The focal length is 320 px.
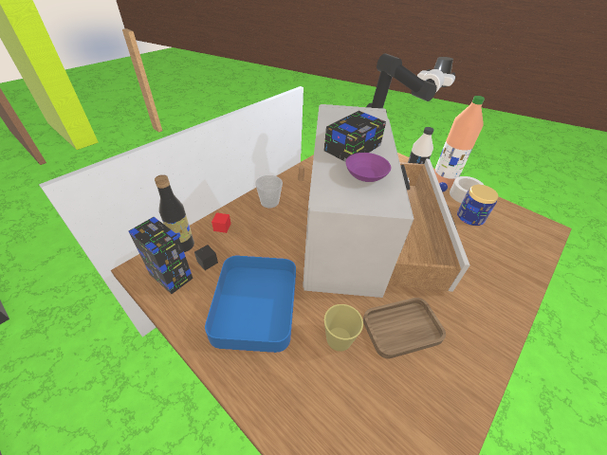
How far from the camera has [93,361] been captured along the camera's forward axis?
4.699ft

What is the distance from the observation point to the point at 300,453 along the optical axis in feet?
1.843

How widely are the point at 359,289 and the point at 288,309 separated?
18.3 cm

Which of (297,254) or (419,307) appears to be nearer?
(419,307)

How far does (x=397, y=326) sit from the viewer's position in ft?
2.438

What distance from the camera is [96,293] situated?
5.530ft

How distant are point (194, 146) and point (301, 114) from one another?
608 millimetres

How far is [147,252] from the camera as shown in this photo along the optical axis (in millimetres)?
704

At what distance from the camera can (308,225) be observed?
0.645 meters

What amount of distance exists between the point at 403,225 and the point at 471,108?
60.2cm

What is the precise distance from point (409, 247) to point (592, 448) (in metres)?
1.250

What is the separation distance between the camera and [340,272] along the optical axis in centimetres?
74.4

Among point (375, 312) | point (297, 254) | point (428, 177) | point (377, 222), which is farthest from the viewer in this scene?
point (428, 177)

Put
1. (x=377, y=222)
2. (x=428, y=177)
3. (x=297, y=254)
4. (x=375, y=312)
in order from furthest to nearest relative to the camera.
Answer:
1. (x=428, y=177)
2. (x=297, y=254)
3. (x=375, y=312)
4. (x=377, y=222)

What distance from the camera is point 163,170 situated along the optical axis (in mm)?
1156

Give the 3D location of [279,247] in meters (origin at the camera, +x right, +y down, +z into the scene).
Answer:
(-0.070, 0.059, 0.909)

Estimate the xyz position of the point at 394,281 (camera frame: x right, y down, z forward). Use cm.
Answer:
(22.8, 13.5, 79.4)

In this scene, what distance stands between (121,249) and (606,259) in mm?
2749

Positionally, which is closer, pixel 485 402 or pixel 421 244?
pixel 485 402

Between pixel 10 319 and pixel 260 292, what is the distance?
5.148ft

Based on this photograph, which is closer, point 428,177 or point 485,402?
point 485,402

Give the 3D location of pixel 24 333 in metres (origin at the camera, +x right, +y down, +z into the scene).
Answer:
(-1.342, 0.508, 1.514)

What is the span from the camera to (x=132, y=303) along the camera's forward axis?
4.485 ft
